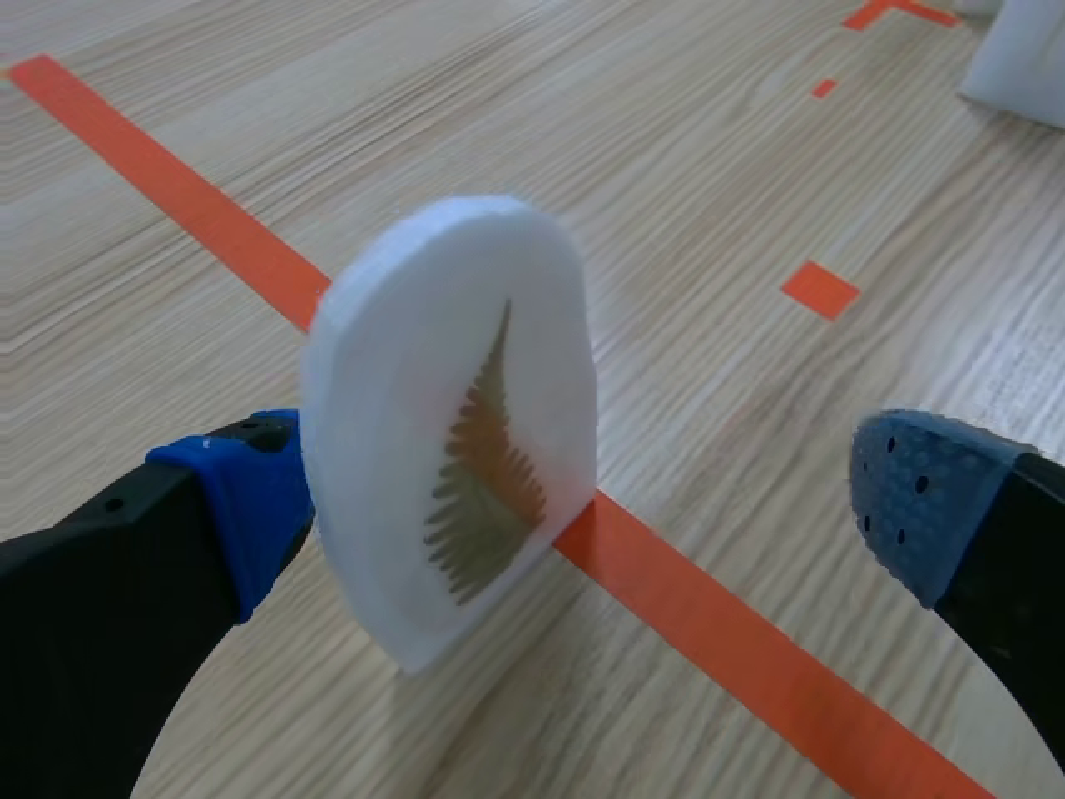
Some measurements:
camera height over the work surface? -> It's 157 millimetres up.
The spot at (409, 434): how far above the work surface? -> Its height is 75 millimetres.
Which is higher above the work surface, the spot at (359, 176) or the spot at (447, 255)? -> The spot at (447, 255) is higher.
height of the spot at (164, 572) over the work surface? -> It's 81 millimetres up.
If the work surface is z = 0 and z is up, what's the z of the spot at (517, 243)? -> Its height is 90 millimetres.
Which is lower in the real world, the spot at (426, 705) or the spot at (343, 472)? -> It's the spot at (426, 705).
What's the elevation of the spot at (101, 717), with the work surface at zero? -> Its height is 81 millimetres.
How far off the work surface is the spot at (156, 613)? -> It's 79 millimetres up.
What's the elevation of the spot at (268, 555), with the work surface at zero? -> It's 62 millimetres up.
